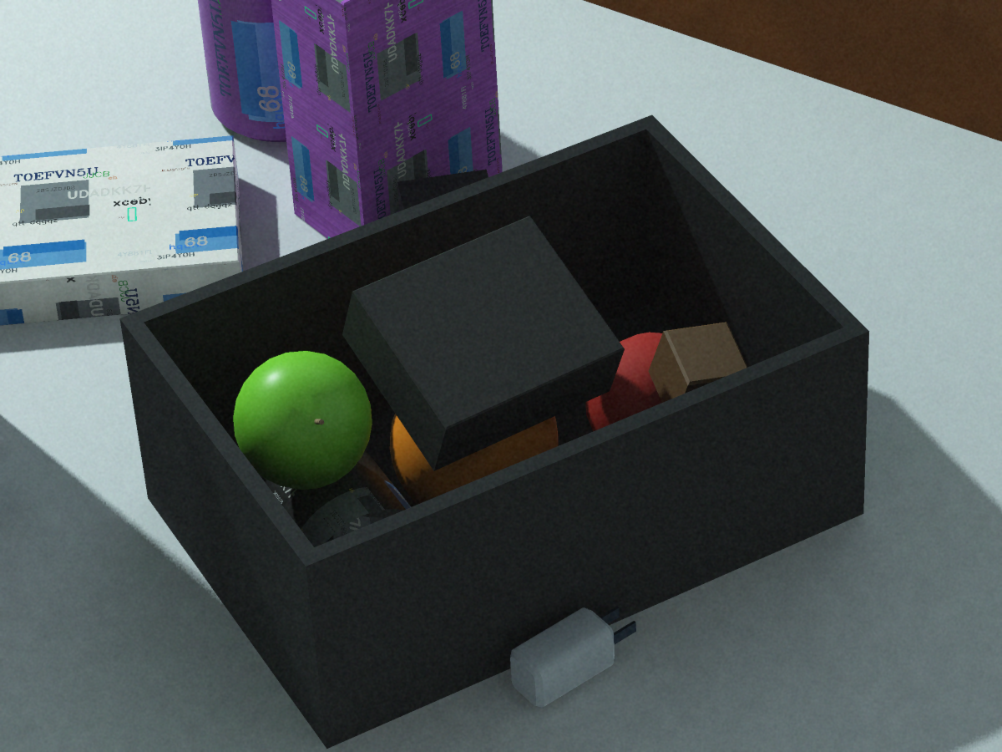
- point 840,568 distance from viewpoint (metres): 1.71
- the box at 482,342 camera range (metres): 1.66
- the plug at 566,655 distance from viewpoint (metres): 1.64
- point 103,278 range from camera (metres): 1.86
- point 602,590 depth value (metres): 1.67
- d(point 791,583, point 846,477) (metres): 0.06
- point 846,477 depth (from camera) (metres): 1.71
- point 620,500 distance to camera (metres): 1.64
